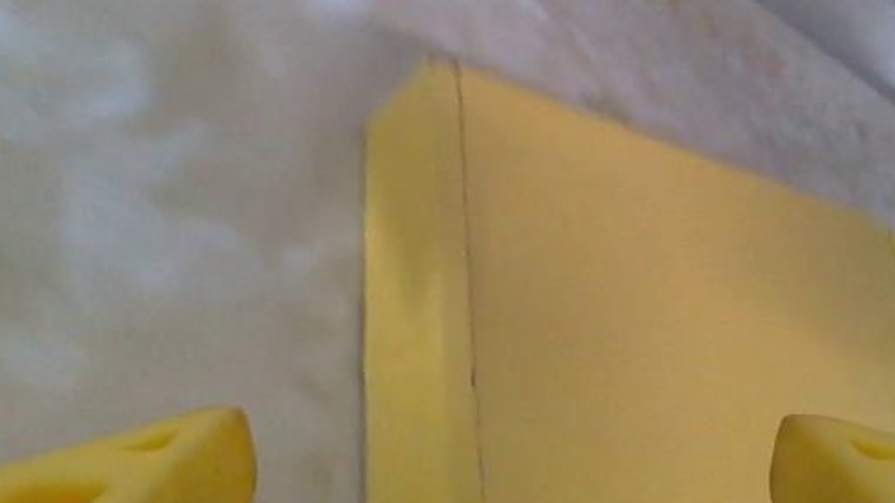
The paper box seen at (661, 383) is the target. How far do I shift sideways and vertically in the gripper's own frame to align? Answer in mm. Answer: right by 32 mm, down by 29 mm
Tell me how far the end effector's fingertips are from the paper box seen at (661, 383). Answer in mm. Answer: 63 mm
